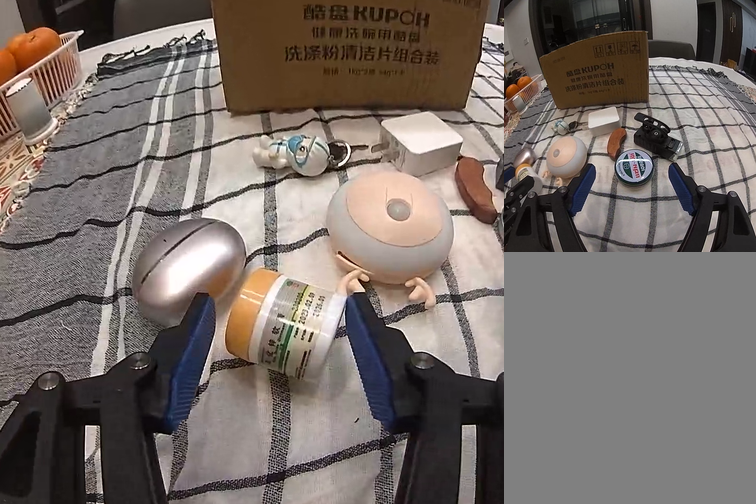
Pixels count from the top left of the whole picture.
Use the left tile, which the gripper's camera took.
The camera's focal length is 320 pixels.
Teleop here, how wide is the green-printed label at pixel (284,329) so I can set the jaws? 0.021 metres
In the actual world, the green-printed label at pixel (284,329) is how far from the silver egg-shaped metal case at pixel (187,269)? 0.057 metres
